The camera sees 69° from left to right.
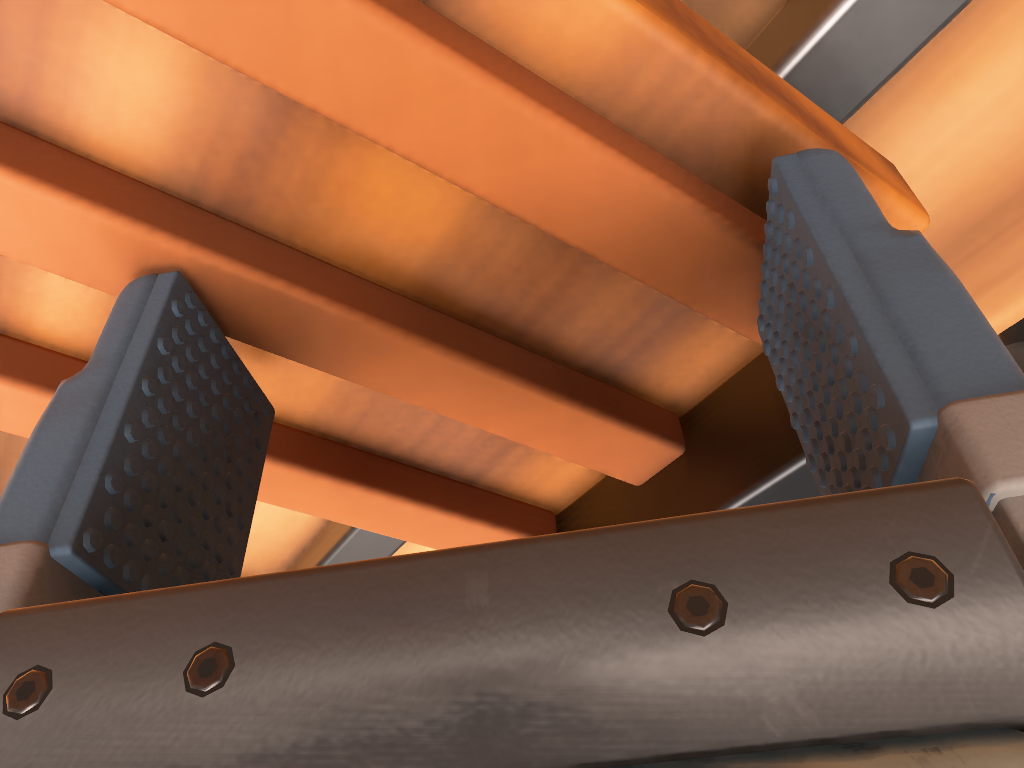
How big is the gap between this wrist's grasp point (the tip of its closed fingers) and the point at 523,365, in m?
0.03

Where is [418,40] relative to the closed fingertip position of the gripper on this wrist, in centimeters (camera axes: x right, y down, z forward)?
(-0.8, -3.1, -3.3)

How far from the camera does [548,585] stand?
65 mm

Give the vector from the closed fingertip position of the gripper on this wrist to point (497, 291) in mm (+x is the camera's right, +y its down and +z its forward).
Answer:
(1, -4, 16)

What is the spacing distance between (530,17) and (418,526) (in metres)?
0.12

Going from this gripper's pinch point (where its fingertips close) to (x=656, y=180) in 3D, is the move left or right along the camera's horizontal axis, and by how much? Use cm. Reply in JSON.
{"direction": "right", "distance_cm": 2.7}

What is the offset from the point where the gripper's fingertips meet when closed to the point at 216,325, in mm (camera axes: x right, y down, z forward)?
(-48, 4, 0)

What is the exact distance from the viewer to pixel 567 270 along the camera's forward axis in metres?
0.14

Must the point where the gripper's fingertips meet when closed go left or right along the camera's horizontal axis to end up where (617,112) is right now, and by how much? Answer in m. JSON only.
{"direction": "right", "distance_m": 0.021}

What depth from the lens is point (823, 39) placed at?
150 millimetres

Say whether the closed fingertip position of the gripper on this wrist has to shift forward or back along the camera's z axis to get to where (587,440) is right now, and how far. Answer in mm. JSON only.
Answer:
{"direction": "forward", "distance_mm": 33}

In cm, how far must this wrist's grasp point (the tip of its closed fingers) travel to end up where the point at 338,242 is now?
3.0

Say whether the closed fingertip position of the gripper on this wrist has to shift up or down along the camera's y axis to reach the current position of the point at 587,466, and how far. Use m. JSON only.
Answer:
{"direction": "down", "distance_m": 0.034}

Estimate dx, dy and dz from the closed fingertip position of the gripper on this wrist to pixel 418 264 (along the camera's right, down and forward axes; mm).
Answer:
(-13, -8, 10)

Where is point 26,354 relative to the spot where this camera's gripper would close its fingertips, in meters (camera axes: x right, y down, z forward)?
(-0.092, 0.009, 0.017)

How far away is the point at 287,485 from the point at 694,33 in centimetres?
12.5

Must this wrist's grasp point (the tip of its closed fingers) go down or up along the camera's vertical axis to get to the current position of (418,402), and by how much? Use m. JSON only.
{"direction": "down", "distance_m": 0.018}

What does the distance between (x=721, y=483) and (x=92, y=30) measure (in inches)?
5.39

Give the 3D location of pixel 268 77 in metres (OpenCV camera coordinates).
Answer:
(-0.033, -0.041, 0.100)

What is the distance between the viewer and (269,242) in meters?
0.13
